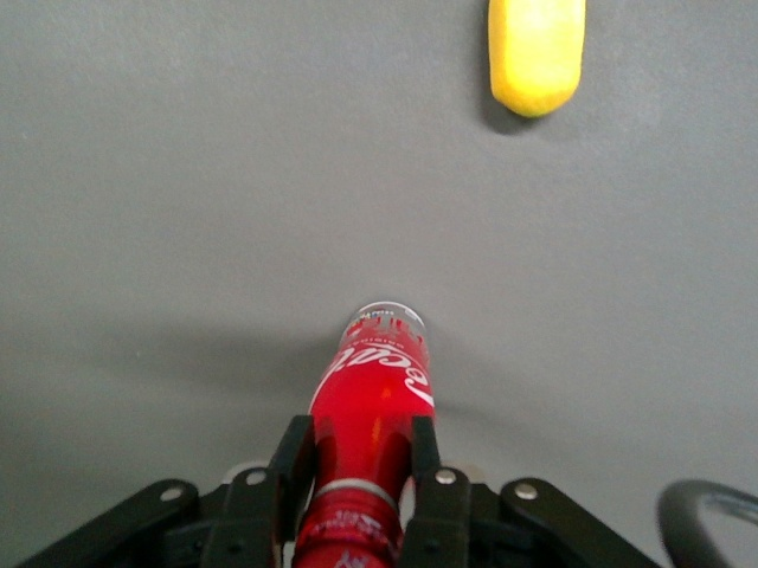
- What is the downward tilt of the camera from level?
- 80°.
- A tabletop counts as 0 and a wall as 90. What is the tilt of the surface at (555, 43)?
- 9°.
